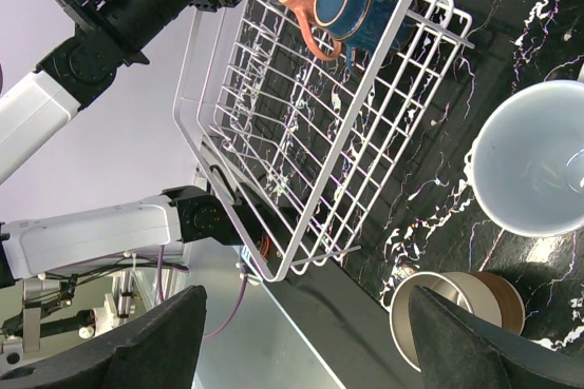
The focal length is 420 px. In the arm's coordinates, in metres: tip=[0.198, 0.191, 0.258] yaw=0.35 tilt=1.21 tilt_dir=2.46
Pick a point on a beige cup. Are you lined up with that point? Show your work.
Beige cup: at (482, 293)
Where the gripper would land if it went straight down: (583, 275)
Offset right in the picture ≈ -0.047 m
Offset up in the picture ≈ -0.013 m
Picture right, in the arm's axes = (cos(yaw), sin(yaw)) = (cos(0.35), sin(0.35)) = (0.939, 0.343)
Picture up, in the arm's axes = (-sin(yaw), cos(yaw)) = (-0.343, 0.939)
Move = offset right · picture right + offset up · picture up = -0.047 · (0.939, 0.343) + (-0.013) · (-0.343, 0.939) = (-0.040, -0.028) m
New position = tip + move = (0.198, 0.191) + (-0.040, -0.028) = (0.158, 0.163) m
Length of the move = √((-0.040)² + (-0.028)²) = 0.049 m
Lined up (within 0.02 m)? 0.049 ≥ 0.02, so no
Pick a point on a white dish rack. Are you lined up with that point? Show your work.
White dish rack: at (315, 137)
Where the gripper would land if it went straight down: (583, 275)
Offset right in the picture ≈ -0.309 m
Offset up in the picture ≈ 0.178 m
Picture right, in the arm's axes = (cos(yaw), sin(yaw)) = (cos(0.35), sin(0.35)) = (0.939, 0.343)
Picture up, in the arm's axes = (-sin(yaw), cos(yaw)) = (-0.343, 0.939)
Move = offset right · picture right + offset up · picture up = -0.309 · (0.939, 0.343) + 0.178 · (-0.343, 0.939) = (-0.351, 0.061) m
New position = tip + move = (0.198, 0.191) + (-0.351, 0.061) = (-0.153, 0.252) m
Length of the move = √((-0.351)² + 0.061²) = 0.356 m
Lined up (within 0.02 m)? 0.356 ≥ 0.02, so no
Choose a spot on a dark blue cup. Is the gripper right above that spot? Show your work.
Dark blue cup: at (353, 8)
Where the gripper would land if it went straight down: (583, 275)
Offset right in the picture ≈ -0.125 m
Offset up in the picture ≈ 0.226 m
Picture right, in the arm's axes = (cos(yaw), sin(yaw)) = (cos(0.35), sin(0.35)) = (0.939, 0.343)
Picture up, in the arm's axes = (-sin(yaw), cos(yaw)) = (-0.343, 0.939)
Move = offset right · picture right + offset up · picture up = -0.125 · (0.939, 0.343) + 0.226 · (-0.343, 0.939) = (-0.195, 0.169) m
New position = tip + move = (0.198, 0.191) + (-0.195, 0.169) = (0.003, 0.360) m
Length of the move = √((-0.195)² + 0.169²) = 0.258 m
Lined up (within 0.02 m)? 0.258 ≥ 0.02, so no
